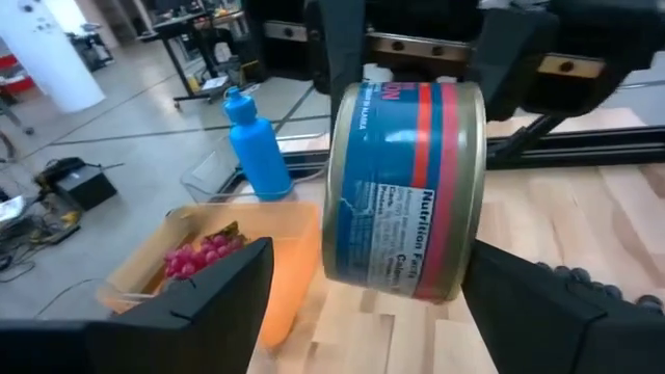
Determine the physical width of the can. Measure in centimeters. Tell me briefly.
From the image, the width of the can is estimated at 4 centimetres.

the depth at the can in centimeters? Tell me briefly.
Along the camera's viewing axis, the can is 10 centimetres out.

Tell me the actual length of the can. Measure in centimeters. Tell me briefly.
The length of the can is about 7 centimetres.

